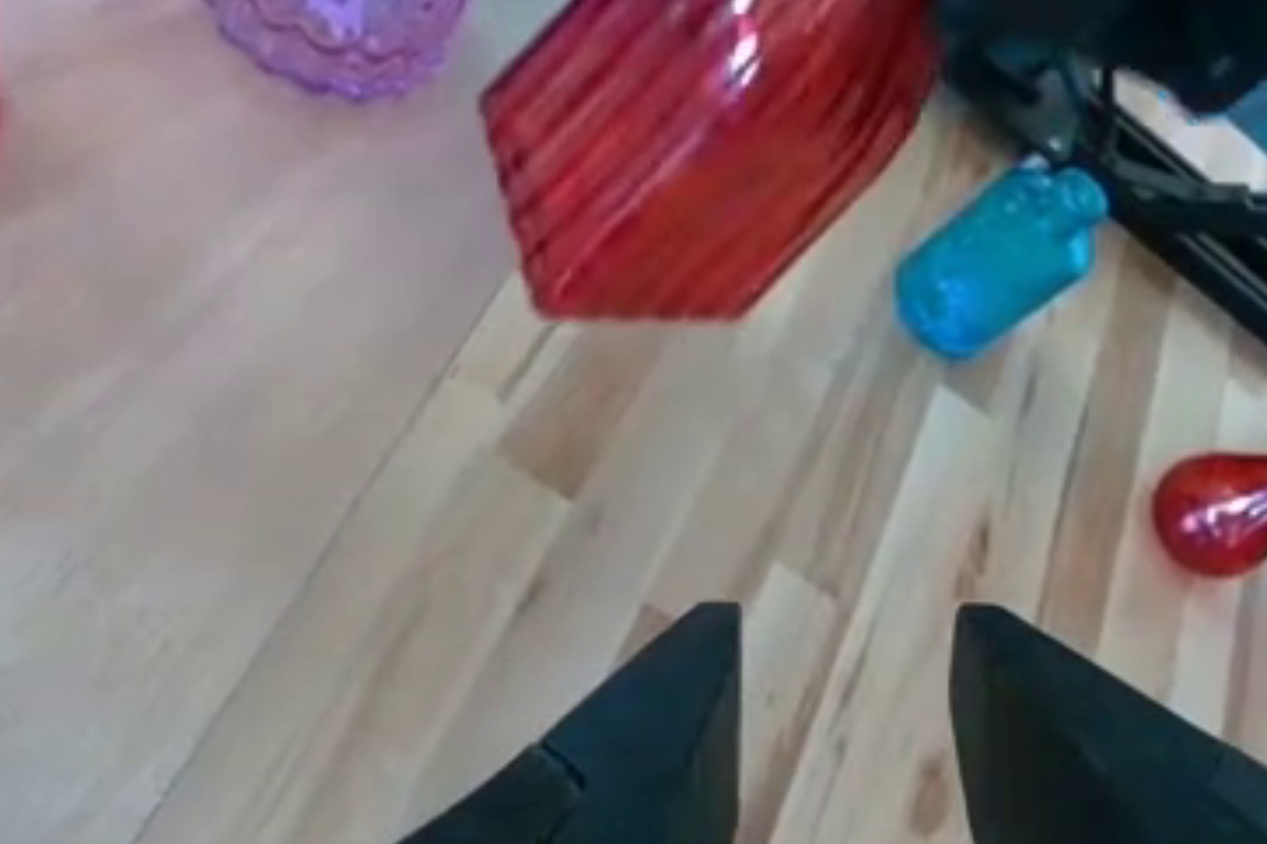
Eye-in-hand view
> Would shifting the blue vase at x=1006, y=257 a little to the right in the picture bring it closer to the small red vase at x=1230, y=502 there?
yes
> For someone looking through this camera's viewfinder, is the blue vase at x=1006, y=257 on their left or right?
right
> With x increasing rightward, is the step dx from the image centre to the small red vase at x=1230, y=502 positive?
yes
